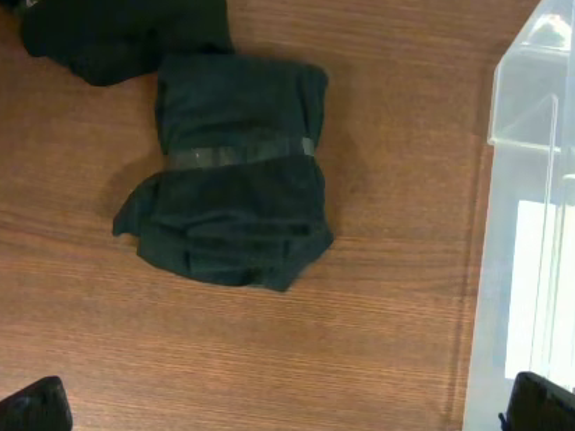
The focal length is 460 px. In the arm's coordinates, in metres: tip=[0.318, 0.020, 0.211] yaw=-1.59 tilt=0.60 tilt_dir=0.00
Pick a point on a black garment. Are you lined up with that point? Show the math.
Black garment: pixel (225, 216)
Where the gripper would land if lowered vertically: (293, 334)
Gap right in the image ≈ -0.044 m
Gap up in the image ≈ 0.074 m
Image right, in the arm's axes = (cos(yaw), sin(yaw)) = (cos(-1.59), sin(-1.59)) = (-0.019, -1.000)
Image up, in the arm's axes = (-sin(yaw), cos(yaw)) = (1.000, -0.019)
Move = gap right * image right + gap up * image up = -0.044 * (-0.019, -1.000) + 0.074 * (1.000, -0.019) = (0.075, 0.043) m
Target = tip + move = (0.318, 0.020) + (0.075, 0.043) = (0.393, 0.063) m
Length of the move = sqrt(0.075^2 + 0.043^2) = 0.086 m
Lined up (within 0.02 m)? 0.086 >= 0.02, so no
